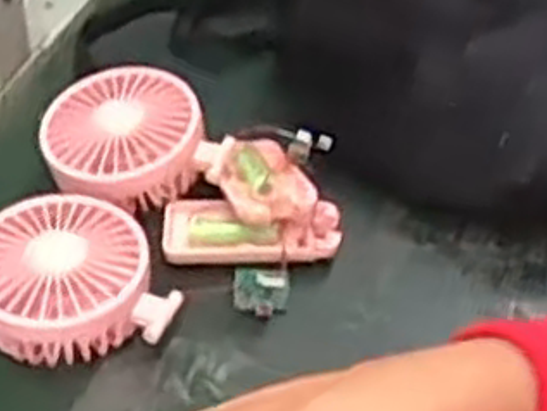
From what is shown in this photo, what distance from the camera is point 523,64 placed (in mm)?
619

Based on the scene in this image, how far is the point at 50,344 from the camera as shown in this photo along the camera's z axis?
0.547 metres

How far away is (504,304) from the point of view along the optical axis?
61.1cm

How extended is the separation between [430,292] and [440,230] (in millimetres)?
40

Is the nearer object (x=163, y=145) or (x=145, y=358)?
(x=145, y=358)

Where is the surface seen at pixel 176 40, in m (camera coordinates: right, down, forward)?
(-0.063, -0.108, 0.752)

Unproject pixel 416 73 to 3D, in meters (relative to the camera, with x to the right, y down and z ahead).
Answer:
(0.079, -0.073, 0.628)

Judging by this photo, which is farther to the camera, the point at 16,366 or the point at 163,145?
the point at 163,145

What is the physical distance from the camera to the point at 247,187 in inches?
24.61

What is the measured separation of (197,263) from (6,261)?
102 mm

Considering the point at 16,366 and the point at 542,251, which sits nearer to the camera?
the point at 16,366

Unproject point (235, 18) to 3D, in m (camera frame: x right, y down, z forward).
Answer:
(-0.024, -0.123, 0.753)

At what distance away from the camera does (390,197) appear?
25.10 inches

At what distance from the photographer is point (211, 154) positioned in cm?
62.9

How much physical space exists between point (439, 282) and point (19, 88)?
0.290m

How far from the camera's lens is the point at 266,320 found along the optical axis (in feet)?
1.924

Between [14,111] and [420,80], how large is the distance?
9.73 inches

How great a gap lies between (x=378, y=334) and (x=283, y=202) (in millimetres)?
87

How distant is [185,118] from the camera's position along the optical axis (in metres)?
0.641

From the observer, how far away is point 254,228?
0.612 meters

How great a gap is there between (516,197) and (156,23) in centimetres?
28.5
